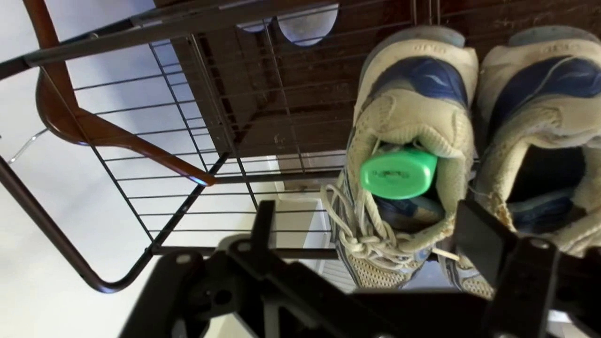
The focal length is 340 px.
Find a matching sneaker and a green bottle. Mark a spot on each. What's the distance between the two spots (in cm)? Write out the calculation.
Matching sneaker: at (549, 101), depth ≈ 19.2 cm
Green bottle: at (398, 173), depth ≈ 19.4 cm
Gap across the image ≈ 9.3 cm
Depth gap = 19.4 - 19.2 = 0.2 cm
Straight-line distance = √(gap across the image² + depth gap²) = √(9.3² + 0.2²) = 9.3 cm
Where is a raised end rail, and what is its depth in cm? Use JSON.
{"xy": [105, 286], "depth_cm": 43.7}
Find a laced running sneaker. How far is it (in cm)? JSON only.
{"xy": [417, 111], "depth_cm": 19.5}
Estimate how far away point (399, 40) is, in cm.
25.2
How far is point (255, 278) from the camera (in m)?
0.099
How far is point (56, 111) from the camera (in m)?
0.388
